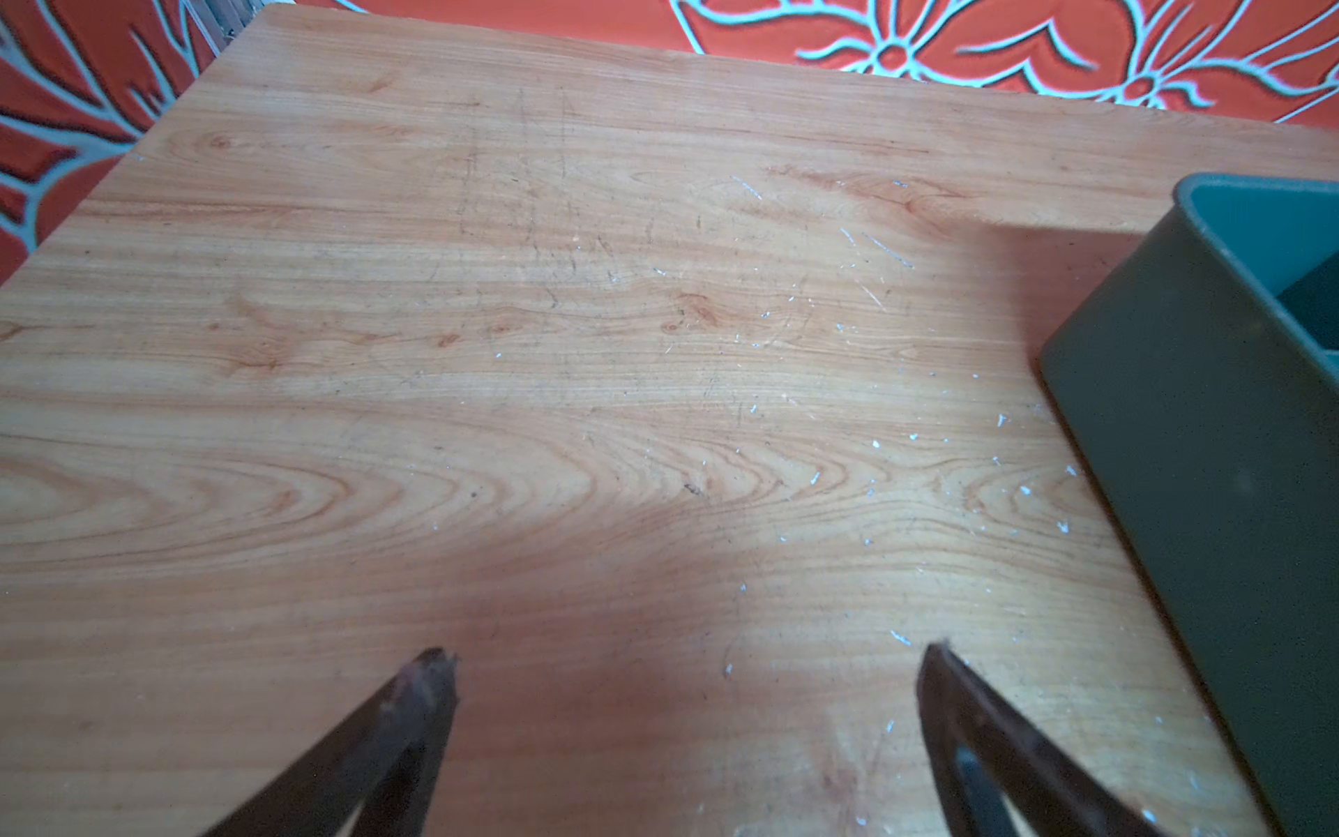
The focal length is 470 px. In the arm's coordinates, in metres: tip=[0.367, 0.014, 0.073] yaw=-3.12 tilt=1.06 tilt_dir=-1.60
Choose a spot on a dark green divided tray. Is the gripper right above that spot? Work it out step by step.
Dark green divided tray: pixel (1192, 361)
Where the gripper would land: (656, 699)
Error right in the picture ~ 0.178 m
Error up in the picture ~ 0.089 m
Picture right, in the arm's axes = (cos(yaw), sin(yaw)) = (cos(-3.12), sin(-3.12)) = (-1.000, -0.022)
Picture up, in the arm's axes = (-sin(yaw), cos(yaw)) = (0.022, -1.000)
Move = error right * picture right + error up * picture up = 0.178 * (-1.000, -0.022) + 0.089 * (0.022, -1.000) = (-0.176, -0.093) m
Target = tip + move = (0.367, 0.014) + (-0.176, -0.093) = (0.191, -0.079) m
Distance to move = sqrt((-0.176)**2 + (-0.093)**2) = 0.199 m
Lined up (within 0.02 m)? 0.199 >= 0.02, so no
